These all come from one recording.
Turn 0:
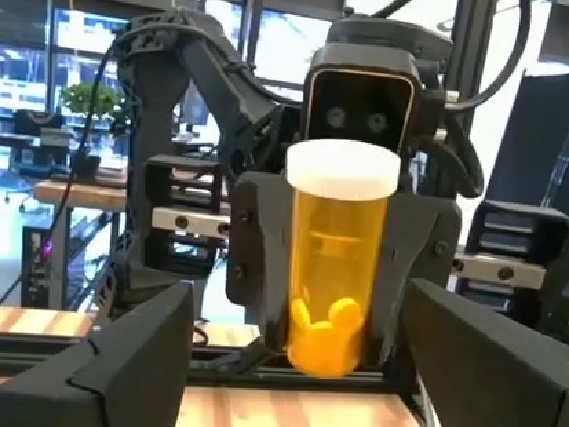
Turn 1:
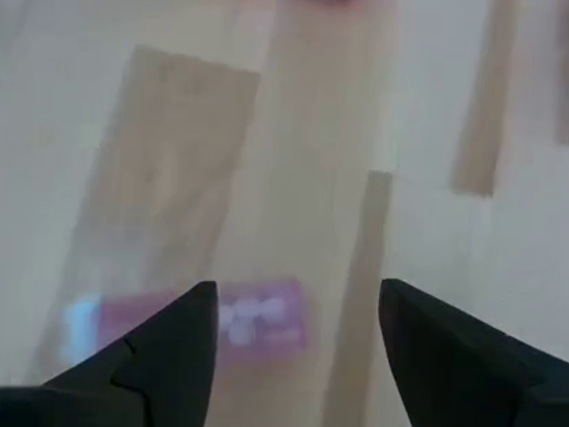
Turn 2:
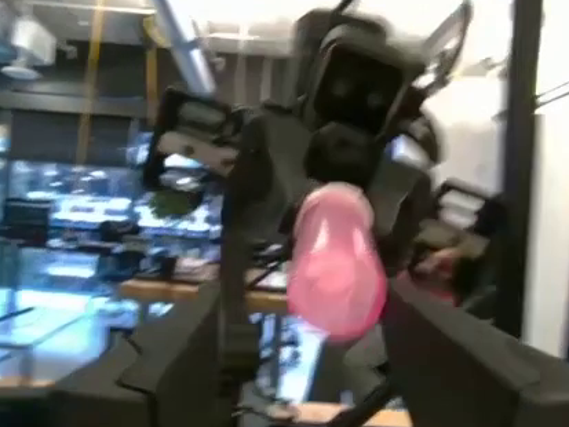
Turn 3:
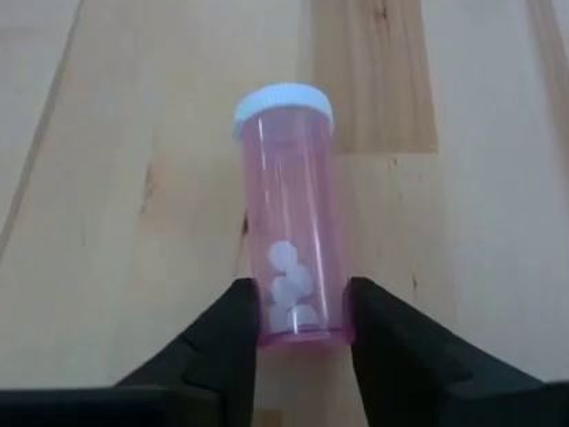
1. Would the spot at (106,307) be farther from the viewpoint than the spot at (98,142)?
Nope.
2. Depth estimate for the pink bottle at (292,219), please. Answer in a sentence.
Its depth is about 10.8 centimetres.
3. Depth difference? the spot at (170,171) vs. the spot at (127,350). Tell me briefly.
2.4 centimetres, approximately.
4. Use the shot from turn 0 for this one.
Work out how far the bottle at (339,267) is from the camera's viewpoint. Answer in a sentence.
The bottle at (339,267) sits about 10.8 centimetres away.
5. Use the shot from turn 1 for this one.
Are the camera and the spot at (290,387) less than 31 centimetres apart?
Yep.
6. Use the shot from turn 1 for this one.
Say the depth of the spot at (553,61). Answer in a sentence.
I'd estimate 17.0 centimetres.
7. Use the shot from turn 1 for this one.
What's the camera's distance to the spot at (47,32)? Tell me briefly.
Approximately 15.4 centimetres.
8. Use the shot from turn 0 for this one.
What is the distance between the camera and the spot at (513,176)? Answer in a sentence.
The spot at (513,176) sits about 293.7 centimetres away.
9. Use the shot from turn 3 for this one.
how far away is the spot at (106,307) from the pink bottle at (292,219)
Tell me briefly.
Roughly 5.9 centimetres in a straight line.
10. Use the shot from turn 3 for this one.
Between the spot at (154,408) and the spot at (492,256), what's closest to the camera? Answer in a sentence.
The spot at (154,408) is closest.
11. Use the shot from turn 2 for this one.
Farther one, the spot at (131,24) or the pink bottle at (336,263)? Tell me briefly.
the spot at (131,24)
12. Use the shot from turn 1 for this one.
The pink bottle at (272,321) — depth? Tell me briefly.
13.9 centimetres from the camera.
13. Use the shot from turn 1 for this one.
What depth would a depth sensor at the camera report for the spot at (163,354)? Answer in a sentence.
I'd say 6.6 centimetres.
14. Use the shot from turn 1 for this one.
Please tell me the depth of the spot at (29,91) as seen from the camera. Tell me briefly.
Approximately 14.8 centimetres.
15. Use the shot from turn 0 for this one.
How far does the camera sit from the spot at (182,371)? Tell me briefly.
Looks like 9.1 centimetres.
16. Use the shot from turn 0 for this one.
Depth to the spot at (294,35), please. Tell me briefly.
438.0 centimetres or so.
